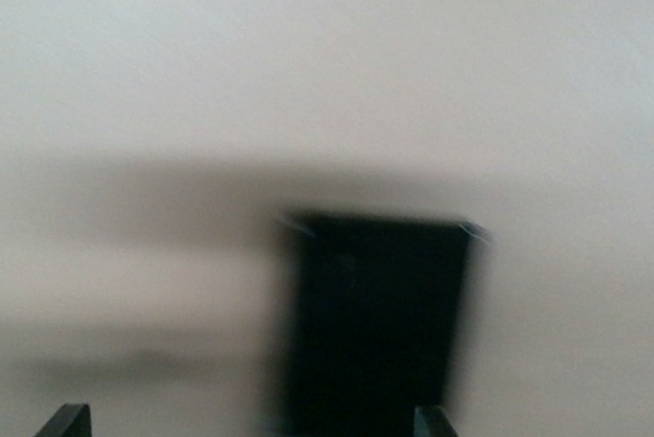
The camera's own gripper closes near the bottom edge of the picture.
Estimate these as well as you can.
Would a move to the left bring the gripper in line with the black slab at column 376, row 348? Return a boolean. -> False
